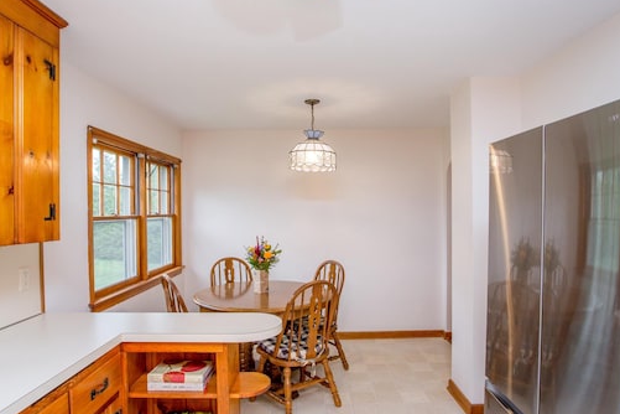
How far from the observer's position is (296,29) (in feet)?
6.38

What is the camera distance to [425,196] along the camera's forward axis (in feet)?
14.5

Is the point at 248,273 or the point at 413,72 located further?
the point at 248,273

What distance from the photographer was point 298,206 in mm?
4456

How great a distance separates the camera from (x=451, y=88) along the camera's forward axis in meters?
2.94

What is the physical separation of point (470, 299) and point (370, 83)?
1.74 m

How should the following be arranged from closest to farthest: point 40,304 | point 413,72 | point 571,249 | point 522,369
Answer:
point 571,249, point 522,369, point 40,304, point 413,72

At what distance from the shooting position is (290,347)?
2749 mm

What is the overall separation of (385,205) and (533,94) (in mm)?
2150

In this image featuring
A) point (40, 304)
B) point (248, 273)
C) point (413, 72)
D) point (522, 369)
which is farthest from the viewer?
point (248, 273)

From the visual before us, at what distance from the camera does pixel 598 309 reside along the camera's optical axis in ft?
3.62

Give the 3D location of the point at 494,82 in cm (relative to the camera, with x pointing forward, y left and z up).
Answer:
(269, -132, 89)

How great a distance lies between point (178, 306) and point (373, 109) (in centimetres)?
238

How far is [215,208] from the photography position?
14.6ft

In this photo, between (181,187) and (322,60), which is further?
(181,187)

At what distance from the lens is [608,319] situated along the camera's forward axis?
3.51ft

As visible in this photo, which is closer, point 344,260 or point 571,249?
point 571,249

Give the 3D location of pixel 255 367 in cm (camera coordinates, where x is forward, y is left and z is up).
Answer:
(339, 49, -145)

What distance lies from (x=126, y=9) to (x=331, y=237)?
3.16 m

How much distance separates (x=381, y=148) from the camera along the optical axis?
14.6ft

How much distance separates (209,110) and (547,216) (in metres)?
3.02

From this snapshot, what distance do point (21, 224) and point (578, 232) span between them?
208cm

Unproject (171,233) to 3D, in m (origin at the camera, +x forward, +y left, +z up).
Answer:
(4.24, 1.55, -0.30)
